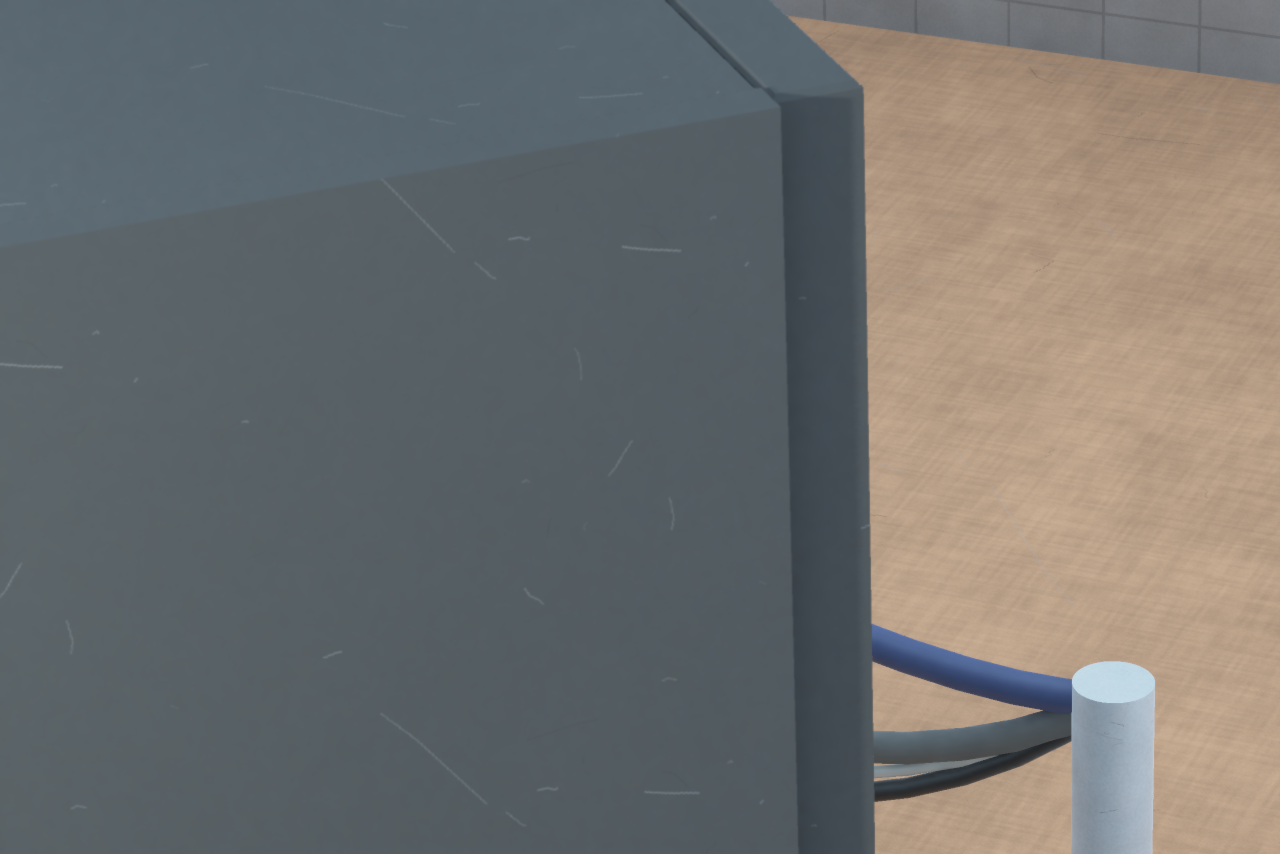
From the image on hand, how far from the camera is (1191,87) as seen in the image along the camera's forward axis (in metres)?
1.900

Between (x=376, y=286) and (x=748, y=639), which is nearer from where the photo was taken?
(x=376, y=286)

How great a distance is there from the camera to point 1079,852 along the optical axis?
1.122 meters

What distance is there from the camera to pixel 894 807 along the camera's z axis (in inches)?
56.11

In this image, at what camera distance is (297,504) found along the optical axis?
0.664m

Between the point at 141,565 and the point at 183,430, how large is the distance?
0.021 m

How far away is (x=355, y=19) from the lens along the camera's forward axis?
700 millimetres

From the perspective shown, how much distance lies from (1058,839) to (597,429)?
75.1 centimetres

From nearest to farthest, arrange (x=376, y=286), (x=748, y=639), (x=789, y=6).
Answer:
(x=376, y=286) < (x=748, y=639) < (x=789, y=6)

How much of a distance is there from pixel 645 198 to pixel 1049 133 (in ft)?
3.988

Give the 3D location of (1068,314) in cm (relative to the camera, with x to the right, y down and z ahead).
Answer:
(15.5, -4.1, 172.1)

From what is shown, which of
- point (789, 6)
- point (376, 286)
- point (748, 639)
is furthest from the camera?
point (789, 6)

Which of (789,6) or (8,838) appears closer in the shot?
(8,838)

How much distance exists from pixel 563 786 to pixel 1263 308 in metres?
1.051

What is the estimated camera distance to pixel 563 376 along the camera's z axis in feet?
2.200

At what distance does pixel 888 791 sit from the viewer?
1153 mm

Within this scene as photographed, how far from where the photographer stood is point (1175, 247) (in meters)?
1.768

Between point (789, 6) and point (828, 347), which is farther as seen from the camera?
point (789, 6)

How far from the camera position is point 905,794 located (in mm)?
1150

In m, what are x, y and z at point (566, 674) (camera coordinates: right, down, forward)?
(-0.011, 0.036, 0.692)

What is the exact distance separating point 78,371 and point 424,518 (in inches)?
2.27

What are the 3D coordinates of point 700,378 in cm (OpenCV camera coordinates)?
(0.9, -0.7, 67.9)

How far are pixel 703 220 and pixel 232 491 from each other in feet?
0.250
